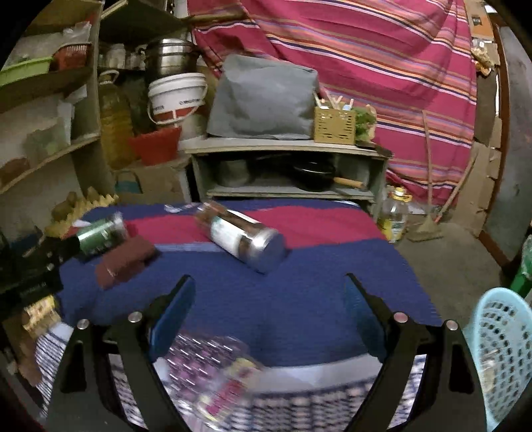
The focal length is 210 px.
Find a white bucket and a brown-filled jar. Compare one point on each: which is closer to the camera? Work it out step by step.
White bucket: pixel (176, 96), depth ≈ 73.2 cm
Brown-filled jar: pixel (257, 245), depth ≈ 23.7 cm
Compare the depths: 23.7 < 73.2
Closer: brown-filled jar
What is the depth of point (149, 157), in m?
0.679
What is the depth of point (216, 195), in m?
0.834
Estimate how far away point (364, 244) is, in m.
0.284
